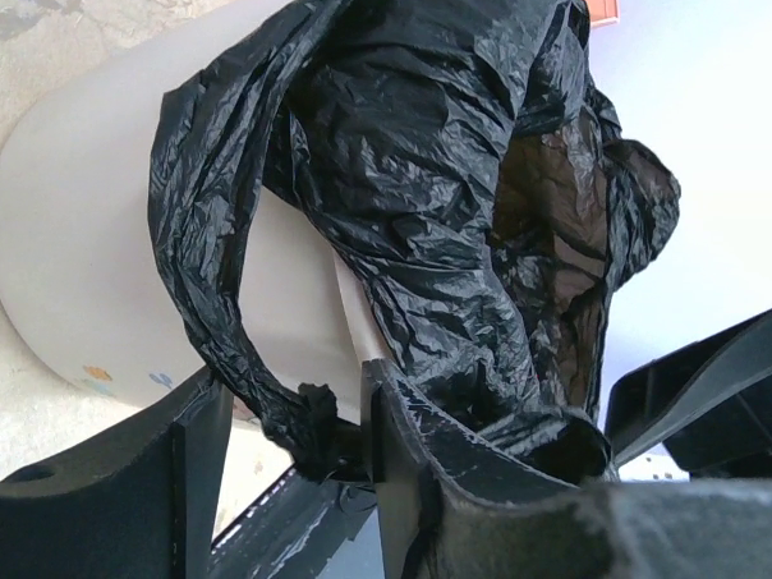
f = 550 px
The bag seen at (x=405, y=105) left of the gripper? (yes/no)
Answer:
no
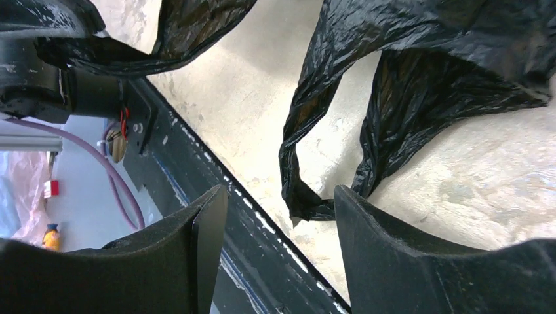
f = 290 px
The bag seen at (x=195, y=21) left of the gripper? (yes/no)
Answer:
yes
